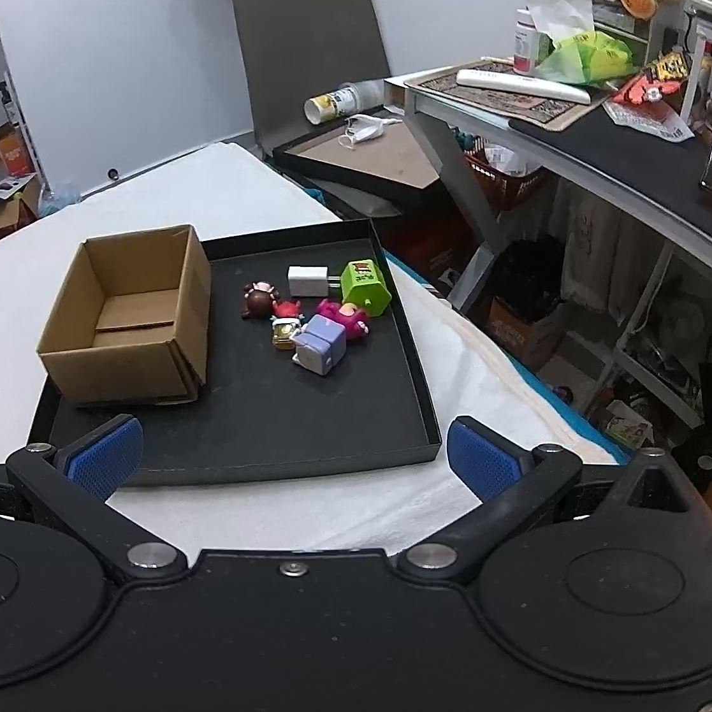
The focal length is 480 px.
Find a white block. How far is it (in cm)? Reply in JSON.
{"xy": [307, 280], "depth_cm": 56.5}
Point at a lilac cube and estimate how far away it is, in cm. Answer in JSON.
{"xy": [322, 350], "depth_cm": 47.3}
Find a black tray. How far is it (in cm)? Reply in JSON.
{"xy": [280, 432], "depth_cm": 45.7}
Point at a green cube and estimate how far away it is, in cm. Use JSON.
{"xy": [364, 283], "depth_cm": 52.1}
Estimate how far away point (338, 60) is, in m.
1.048
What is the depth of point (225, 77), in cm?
178.7
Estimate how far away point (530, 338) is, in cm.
85.9
